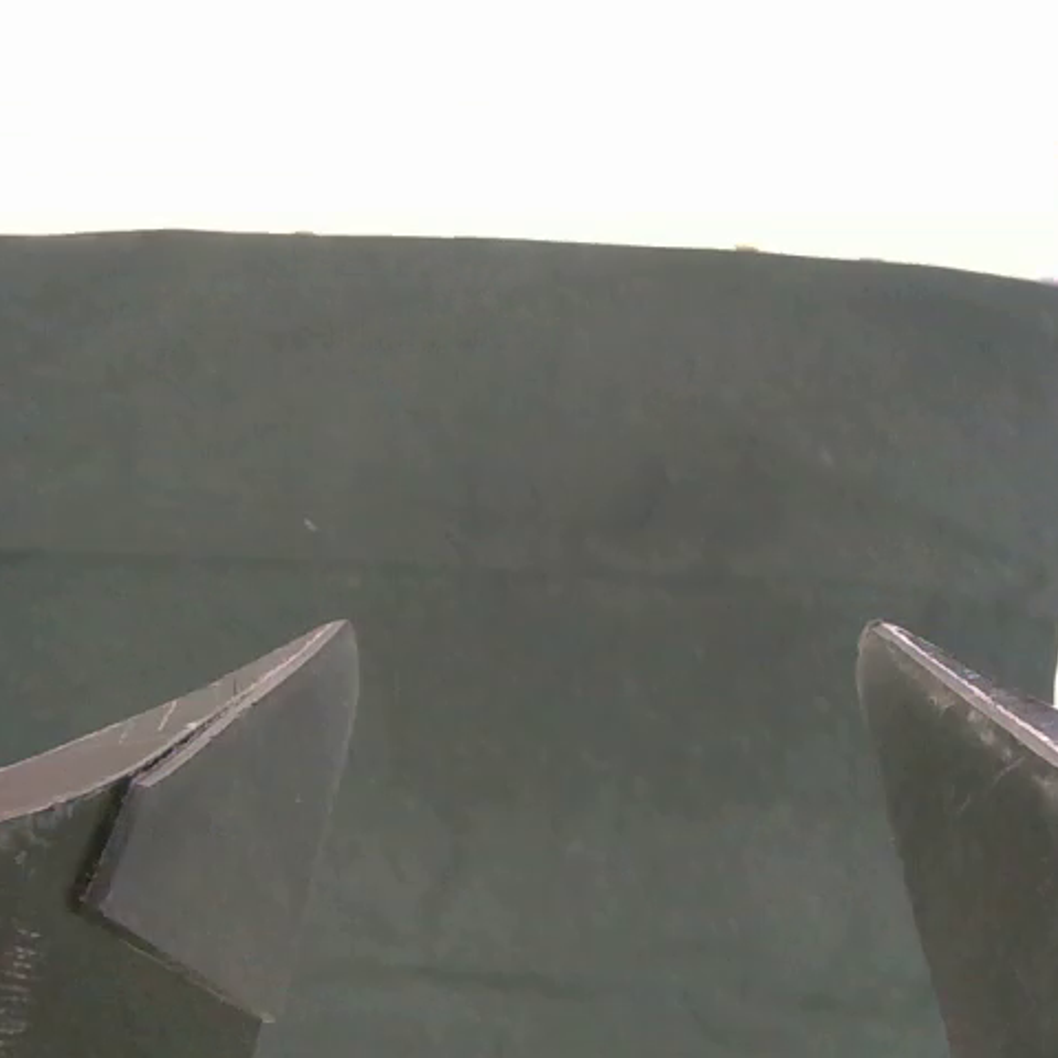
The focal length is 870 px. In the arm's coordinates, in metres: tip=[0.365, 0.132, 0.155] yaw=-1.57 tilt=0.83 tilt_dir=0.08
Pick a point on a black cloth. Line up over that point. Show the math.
Black cloth: at (607, 494)
Where the gripper would land: (645, 575)
Offset right in the image ≈ -0.013 m
Offset up in the image ≈ 0.027 m
Image right, in the arm's axes = (cos(yaw), sin(yaw)) = (cos(-1.57), sin(-1.57)) = (0.001, -1.000)
Image up, in the arm's axes = (-sin(yaw), cos(yaw)) = (1.000, 0.001)
Move = offset right · image right + offset up · image up = -0.013 · (0.001, -1.000) + 0.027 · (1.000, 0.001) = (0.027, 0.013) m
Goal = tip + move = (0.365, 0.132) + (0.027, 0.013) = (0.392, 0.145) m
Length of the move = √(0.027² + 0.013²) = 0.030 m
Already lined up (within 0.02 m)? 0.030 ≥ 0.02, so no
